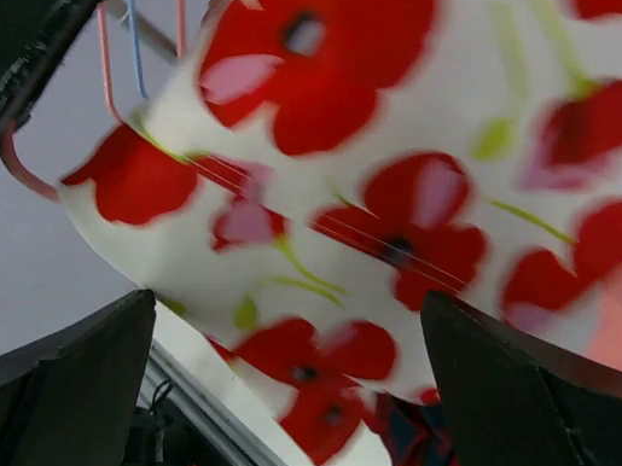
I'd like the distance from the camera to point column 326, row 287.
About 15.3 centimeters.
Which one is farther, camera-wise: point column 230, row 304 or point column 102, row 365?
Point column 230, row 304.
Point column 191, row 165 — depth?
About 13.5 centimeters.
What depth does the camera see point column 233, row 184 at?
About 13.8 centimeters.
